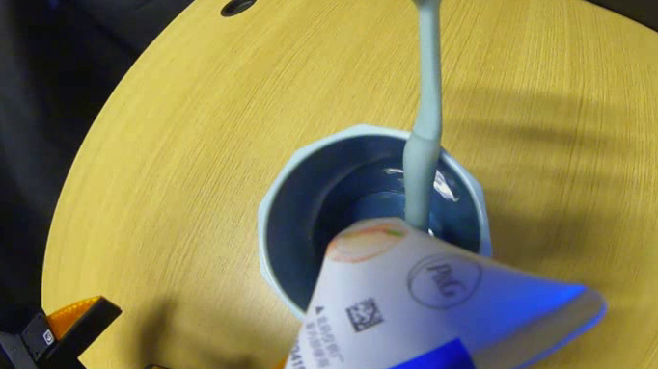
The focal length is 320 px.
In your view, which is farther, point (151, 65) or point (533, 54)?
point (151, 65)

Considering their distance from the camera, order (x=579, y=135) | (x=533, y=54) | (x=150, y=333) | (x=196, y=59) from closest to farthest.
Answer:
1. (x=579, y=135)
2. (x=533, y=54)
3. (x=150, y=333)
4. (x=196, y=59)

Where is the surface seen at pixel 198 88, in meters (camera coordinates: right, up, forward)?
(-0.129, 0.103, 0.267)

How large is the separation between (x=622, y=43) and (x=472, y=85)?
0.192 meters

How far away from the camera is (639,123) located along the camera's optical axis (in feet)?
0.475

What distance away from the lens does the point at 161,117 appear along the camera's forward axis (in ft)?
0.889

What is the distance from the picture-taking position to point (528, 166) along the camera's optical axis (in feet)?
0.544

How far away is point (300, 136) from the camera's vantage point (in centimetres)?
22.2

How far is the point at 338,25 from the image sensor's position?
0.246 m

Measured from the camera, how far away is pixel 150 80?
0.978 ft

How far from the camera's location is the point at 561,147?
0.162 m

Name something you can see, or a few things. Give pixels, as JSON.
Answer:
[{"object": "tube", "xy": [422, 316]}, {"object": "toothbrush", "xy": [426, 104]}, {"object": "cup", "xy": [287, 229]}]

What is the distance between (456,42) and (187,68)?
0.262 meters

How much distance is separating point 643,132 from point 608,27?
0.141m

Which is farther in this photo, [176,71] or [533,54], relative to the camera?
[176,71]

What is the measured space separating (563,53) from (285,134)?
0.789 ft

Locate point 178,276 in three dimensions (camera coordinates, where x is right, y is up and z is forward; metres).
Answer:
(-0.124, -0.083, 0.219)

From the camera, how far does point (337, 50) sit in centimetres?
23.7
